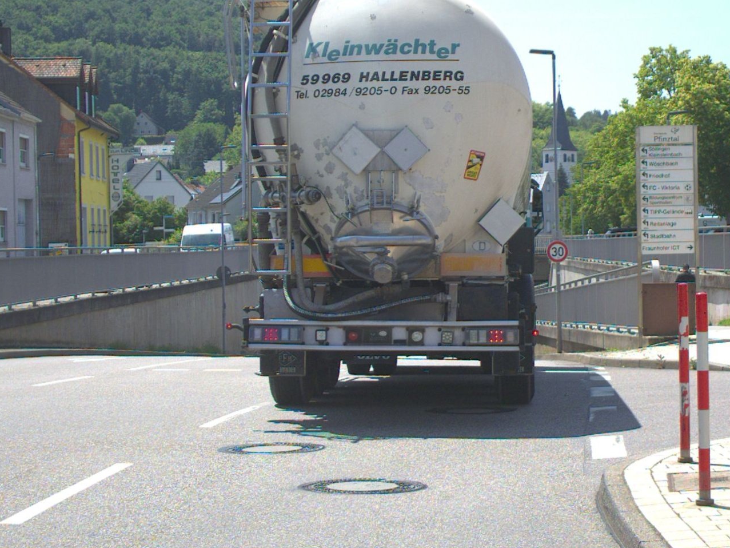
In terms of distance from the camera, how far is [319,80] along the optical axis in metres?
16.0

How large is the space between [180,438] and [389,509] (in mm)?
4630

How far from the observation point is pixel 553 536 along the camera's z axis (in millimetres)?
10295

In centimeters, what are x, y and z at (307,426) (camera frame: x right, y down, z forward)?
(-48, 128, 1660)

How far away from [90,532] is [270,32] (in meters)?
7.24

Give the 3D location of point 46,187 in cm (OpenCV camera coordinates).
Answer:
(-1292, -348, 7981)

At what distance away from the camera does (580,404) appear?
61.1 feet

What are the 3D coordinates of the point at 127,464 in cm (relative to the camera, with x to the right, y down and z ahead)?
(-163, 130, 1353)

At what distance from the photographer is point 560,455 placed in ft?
46.4

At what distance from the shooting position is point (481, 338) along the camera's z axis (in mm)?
15841

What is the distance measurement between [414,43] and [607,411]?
3.98m

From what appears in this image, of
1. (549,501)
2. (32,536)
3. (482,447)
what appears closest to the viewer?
(32,536)

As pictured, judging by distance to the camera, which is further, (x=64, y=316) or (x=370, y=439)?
(x=64, y=316)

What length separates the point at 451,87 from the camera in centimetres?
1596

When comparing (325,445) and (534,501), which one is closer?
(534,501)

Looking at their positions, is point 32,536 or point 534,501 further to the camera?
point 534,501

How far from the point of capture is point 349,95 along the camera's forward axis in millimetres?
16026

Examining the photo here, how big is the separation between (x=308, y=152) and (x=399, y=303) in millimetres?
1467

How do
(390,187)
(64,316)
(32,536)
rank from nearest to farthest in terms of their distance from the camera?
1. (32,536)
2. (390,187)
3. (64,316)

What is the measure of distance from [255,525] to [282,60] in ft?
20.8

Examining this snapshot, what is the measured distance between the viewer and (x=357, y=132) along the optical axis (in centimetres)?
1597

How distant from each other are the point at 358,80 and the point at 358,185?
0.85 m

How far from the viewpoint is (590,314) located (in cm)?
5434
